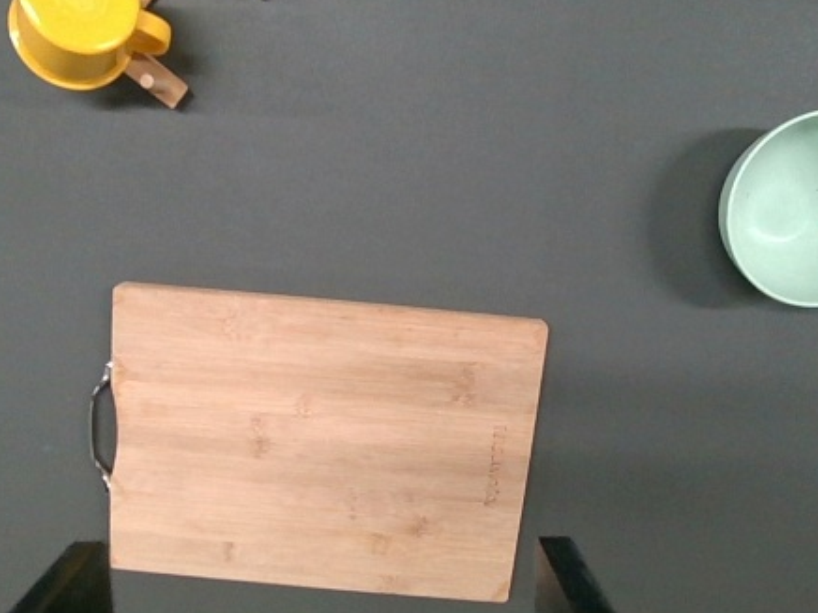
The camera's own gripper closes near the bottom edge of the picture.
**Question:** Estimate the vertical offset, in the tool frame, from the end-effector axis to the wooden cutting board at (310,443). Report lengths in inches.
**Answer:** down 3.0 inches

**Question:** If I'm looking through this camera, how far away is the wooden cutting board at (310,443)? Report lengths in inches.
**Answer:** 22.5 inches

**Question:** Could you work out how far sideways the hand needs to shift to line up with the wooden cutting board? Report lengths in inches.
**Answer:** left 1.5 inches

